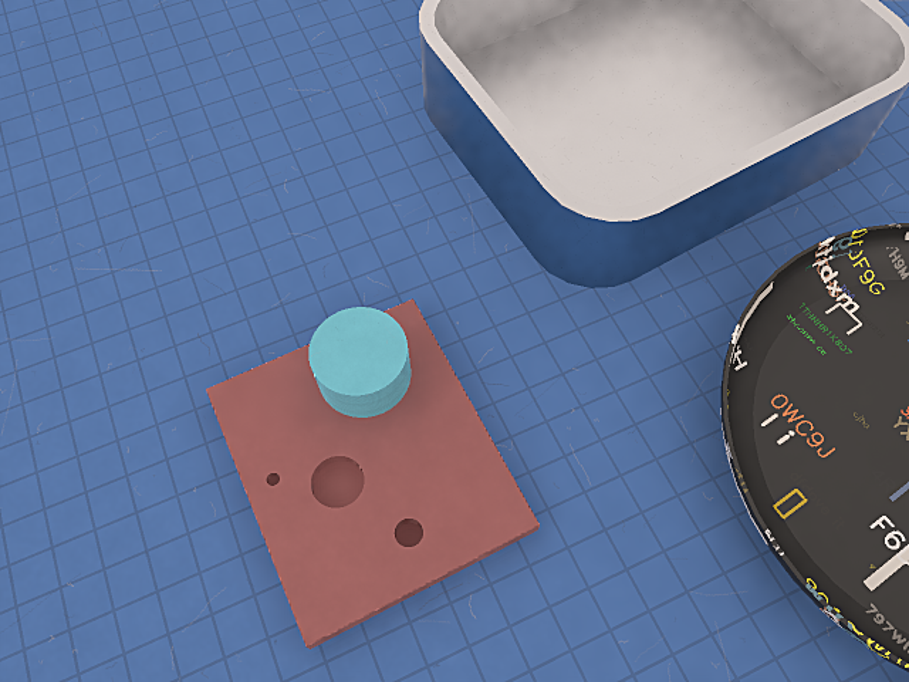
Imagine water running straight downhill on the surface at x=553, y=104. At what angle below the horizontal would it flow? 0°
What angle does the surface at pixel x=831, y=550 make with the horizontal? 0°
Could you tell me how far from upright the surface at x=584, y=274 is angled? 0°
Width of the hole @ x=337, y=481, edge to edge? 26 mm
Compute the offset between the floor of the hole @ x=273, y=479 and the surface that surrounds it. 4 mm
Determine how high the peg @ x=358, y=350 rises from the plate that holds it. 28 mm
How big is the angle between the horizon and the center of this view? 63°
